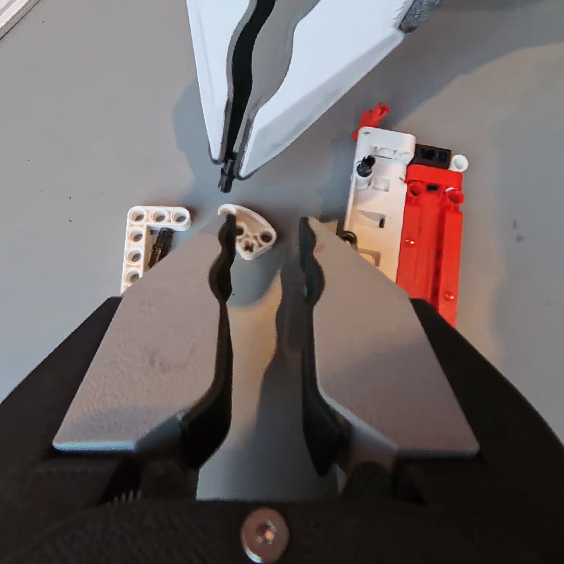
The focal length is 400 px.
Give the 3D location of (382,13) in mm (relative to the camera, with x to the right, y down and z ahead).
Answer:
(23, -63, 90)

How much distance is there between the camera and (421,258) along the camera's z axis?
0.163m

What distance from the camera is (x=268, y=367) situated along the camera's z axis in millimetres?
152

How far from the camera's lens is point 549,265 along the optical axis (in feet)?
0.570

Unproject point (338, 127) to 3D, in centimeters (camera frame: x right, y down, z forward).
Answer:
(2.5, -7.0, 17.5)

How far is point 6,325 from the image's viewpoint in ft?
0.471

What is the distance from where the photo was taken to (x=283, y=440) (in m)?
0.148

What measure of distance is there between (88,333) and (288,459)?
0.093 m

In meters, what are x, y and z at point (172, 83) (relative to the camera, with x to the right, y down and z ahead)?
(-0.049, -0.088, 0.169)

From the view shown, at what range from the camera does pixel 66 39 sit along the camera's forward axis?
168mm

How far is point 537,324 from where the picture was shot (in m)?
0.168

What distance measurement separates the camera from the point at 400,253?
0.159m

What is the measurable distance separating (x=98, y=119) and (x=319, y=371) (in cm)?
14.8

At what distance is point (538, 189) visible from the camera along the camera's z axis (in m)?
0.180
